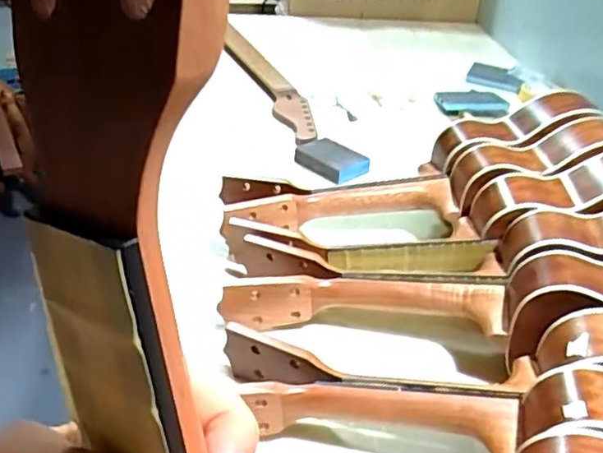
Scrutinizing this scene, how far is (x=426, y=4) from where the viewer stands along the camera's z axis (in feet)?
5.164

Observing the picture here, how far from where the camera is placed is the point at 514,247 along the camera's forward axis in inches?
25.29

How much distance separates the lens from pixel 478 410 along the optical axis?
1.674 ft

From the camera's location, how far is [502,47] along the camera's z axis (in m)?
1.422

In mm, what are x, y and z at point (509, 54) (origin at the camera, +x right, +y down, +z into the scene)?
(459, -378, 1416)

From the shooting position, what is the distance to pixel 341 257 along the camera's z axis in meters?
0.710

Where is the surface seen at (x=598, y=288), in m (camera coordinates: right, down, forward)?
(0.261, 0.054, 0.559)

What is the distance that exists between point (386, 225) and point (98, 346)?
28.12 inches

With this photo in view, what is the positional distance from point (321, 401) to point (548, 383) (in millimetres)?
182

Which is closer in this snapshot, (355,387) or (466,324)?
(355,387)

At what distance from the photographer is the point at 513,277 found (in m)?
0.627

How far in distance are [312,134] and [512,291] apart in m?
0.490

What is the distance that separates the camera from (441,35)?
4.831ft

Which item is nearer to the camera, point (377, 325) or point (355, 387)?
point (355, 387)

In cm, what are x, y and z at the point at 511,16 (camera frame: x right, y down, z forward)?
(46.8, -46.8, 143.4)

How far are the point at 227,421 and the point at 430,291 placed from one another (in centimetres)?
49.4

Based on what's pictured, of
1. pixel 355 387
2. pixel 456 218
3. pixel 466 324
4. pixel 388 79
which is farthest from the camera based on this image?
pixel 388 79

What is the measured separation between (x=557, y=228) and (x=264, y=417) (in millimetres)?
339

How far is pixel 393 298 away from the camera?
0.649m

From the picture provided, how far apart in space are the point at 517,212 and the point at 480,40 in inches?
34.87

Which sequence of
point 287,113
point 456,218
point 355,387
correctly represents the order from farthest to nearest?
point 287,113, point 456,218, point 355,387

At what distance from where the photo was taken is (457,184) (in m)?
0.758
